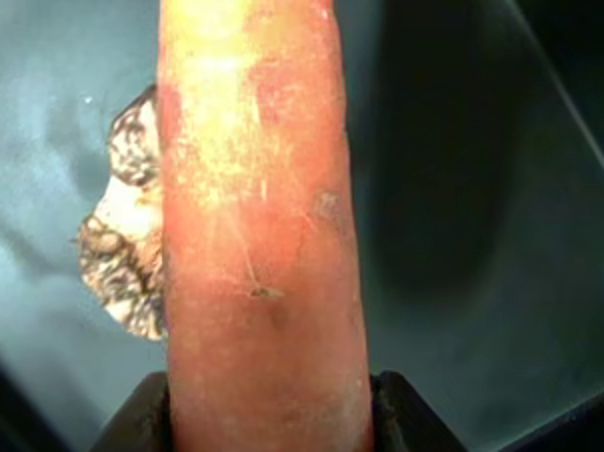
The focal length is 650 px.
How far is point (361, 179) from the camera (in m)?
0.159
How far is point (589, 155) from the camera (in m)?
0.158
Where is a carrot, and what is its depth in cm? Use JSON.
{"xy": [245, 177], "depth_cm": 7.7}
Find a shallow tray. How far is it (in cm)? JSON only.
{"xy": [535, 219], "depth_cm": 16.1}
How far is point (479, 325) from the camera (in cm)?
16.7
